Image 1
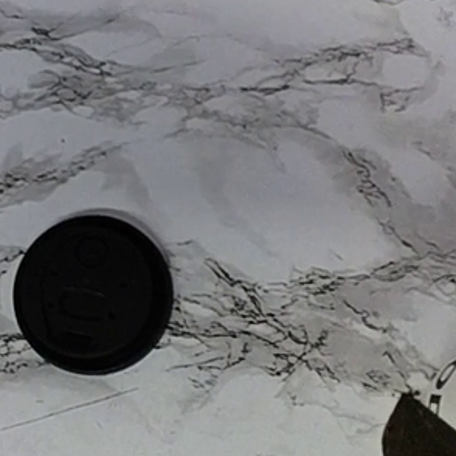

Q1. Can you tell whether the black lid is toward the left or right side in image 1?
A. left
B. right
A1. A

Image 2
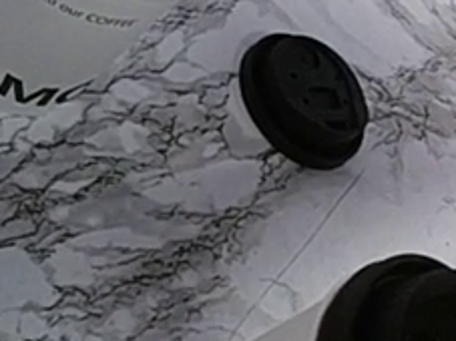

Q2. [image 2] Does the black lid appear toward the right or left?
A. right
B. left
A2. A

